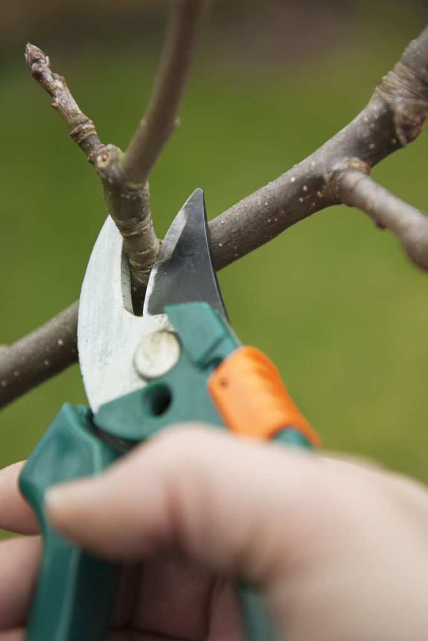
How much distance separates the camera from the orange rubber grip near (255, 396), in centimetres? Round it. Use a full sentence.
In camera coordinates, the orange rubber grip near (255, 396) has a depth of 23 centimetres.
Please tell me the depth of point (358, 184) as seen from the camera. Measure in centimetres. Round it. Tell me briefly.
Looking through the camera, point (358, 184) is about 27 centimetres away.
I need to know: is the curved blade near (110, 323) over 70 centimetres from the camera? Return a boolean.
false
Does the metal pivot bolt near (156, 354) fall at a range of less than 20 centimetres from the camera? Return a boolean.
false
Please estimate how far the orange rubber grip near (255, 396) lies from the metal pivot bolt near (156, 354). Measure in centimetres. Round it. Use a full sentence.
The real-world distance between the orange rubber grip near (255, 396) and the metal pivot bolt near (156, 354) is approximately 4 centimetres.
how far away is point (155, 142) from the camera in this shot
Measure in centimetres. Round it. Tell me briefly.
The camera's distance to point (155, 142) comes out to 25 centimetres.
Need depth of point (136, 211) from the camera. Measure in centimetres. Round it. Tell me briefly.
The image puts point (136, 211) at a depth of 27 centimetres.
